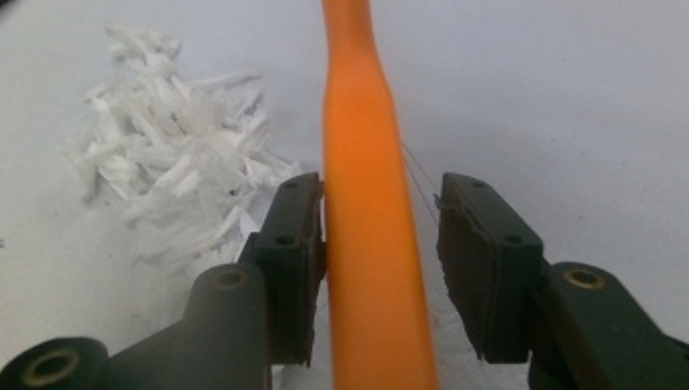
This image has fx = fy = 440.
deeper of the spot at pixel (561, 311) and the spot at pixel (273, 175): spot at pixel (273, 175)
the spot at pixel (495, 131)–the spot at pixel (35, 197) distance (inches): 8.5
the spot at pixel (145, 117) vs the spot at pixel (407, 381) nearer: spot at pixel (407, 381)
measured depth of the spot at pixel (35, 197) (inches): 8.0
the spot at pixel (495, 131) z distance from camera (inches): 7.7
